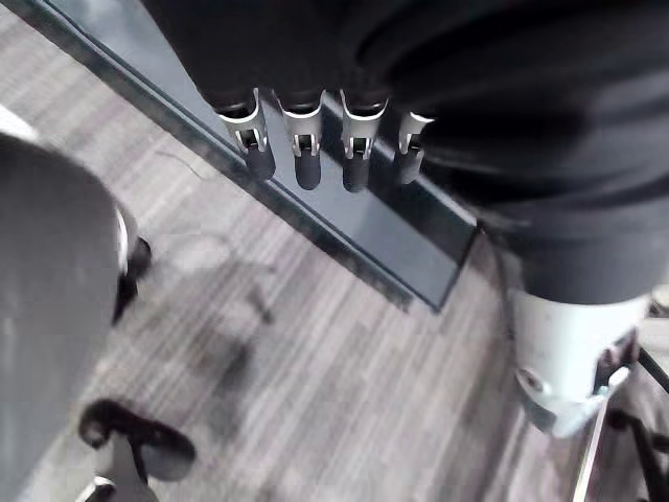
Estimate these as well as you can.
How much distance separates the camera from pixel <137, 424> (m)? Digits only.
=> 0.513
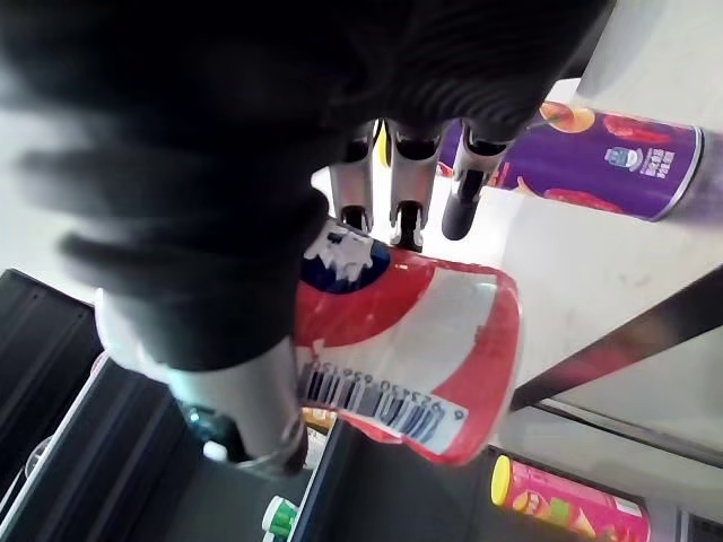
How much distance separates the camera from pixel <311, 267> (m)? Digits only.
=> 0.095
